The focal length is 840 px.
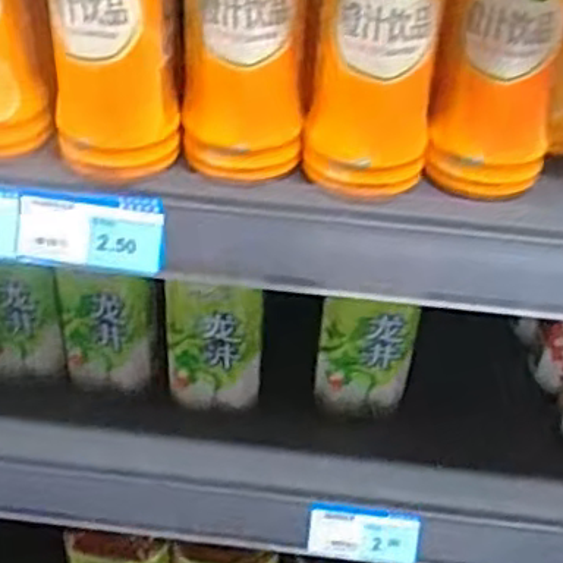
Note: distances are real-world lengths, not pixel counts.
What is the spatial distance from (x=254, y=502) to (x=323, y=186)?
0.268m

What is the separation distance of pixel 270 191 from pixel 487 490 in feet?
0.995

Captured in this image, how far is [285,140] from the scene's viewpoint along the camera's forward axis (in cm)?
45.1

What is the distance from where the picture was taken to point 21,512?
61.5cm

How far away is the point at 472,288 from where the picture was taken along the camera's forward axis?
0.443 metres

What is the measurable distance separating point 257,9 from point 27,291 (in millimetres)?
295

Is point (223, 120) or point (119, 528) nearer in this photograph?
point (223, 120)

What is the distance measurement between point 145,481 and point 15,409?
12.5cm

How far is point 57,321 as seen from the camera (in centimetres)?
62.5

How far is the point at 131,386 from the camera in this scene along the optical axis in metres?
0.648

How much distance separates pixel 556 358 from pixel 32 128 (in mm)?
432

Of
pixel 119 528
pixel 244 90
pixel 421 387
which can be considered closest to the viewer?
pixel 244 90

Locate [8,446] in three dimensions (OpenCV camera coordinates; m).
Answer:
(-0.206, 0.124, 0.629)

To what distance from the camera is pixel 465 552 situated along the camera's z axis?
0.602 meters

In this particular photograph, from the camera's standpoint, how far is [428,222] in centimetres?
44.9

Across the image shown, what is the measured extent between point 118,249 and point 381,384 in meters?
0.262

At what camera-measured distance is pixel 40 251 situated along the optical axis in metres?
0.454

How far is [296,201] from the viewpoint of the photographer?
0.446 metres

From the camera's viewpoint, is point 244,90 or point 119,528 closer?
point 244,90

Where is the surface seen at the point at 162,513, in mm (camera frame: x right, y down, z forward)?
(-87, 169, 608)

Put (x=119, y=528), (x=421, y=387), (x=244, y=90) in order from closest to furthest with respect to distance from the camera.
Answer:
(x=244, y=90) → (x=119, y=528) → (x=421, y=387)

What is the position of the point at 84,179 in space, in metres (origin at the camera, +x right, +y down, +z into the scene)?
(-0.106, -0.054, 0.452)
